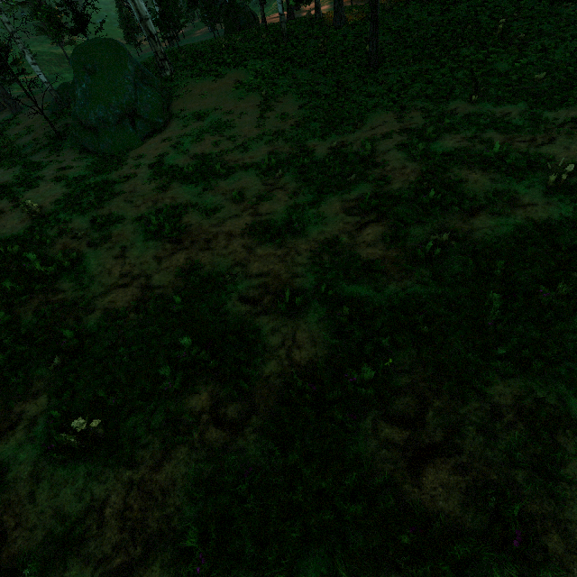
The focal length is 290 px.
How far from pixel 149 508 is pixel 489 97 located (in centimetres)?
1834

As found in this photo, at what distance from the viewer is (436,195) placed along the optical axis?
8375 millimetres

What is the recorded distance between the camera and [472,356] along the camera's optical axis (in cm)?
512

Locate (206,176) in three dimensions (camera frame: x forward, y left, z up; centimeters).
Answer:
(1301, 372, 506)

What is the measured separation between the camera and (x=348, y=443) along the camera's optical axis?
15.2ft

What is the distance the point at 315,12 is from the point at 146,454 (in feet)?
97.2

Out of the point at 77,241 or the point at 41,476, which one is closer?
the point at 41,476

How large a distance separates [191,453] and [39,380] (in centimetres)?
449

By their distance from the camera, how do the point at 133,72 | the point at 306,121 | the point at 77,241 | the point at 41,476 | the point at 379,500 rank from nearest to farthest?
the point at 379,500 < the point at 41,476 < the point at 77,241 < the point at 306,121 < the point at 133,72

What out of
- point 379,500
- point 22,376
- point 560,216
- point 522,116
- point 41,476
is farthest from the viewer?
point 522,116

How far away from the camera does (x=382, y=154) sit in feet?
36.4

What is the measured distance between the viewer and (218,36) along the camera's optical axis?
29766mm

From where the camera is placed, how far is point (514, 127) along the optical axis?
10.8 meters

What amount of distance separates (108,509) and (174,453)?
3.82ft

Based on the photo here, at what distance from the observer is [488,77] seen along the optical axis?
1378 cm

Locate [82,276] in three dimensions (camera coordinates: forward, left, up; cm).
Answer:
(898, 641, 38)

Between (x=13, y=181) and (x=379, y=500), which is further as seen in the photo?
(x=13, y=181)

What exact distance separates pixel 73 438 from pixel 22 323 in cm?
492

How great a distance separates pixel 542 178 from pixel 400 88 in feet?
31.4

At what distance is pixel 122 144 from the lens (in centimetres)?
1730

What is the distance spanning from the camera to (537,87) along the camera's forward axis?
12.7 meters

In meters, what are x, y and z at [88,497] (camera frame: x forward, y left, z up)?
(4.74, 3.28, -3.43)

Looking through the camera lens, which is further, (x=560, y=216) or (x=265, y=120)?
(x=265, y=120)
